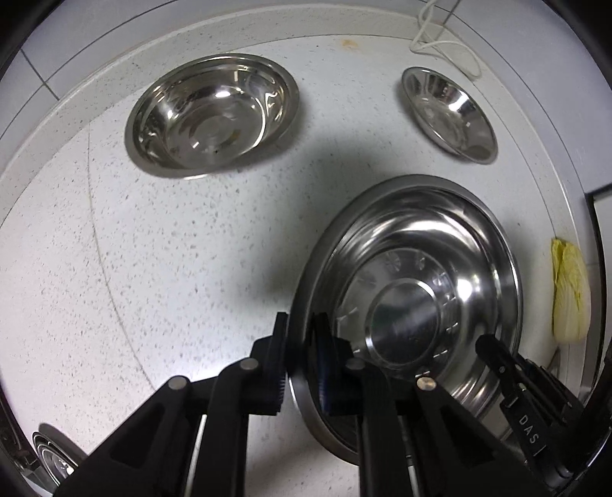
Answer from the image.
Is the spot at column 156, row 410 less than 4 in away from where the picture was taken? yes
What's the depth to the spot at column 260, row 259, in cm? about 15.3 cm
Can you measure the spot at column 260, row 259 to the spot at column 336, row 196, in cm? about 7.3 cm
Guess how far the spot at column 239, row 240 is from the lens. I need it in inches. about 6.0 in
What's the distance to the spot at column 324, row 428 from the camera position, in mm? about 91 mm
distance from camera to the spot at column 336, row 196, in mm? about 170 mm
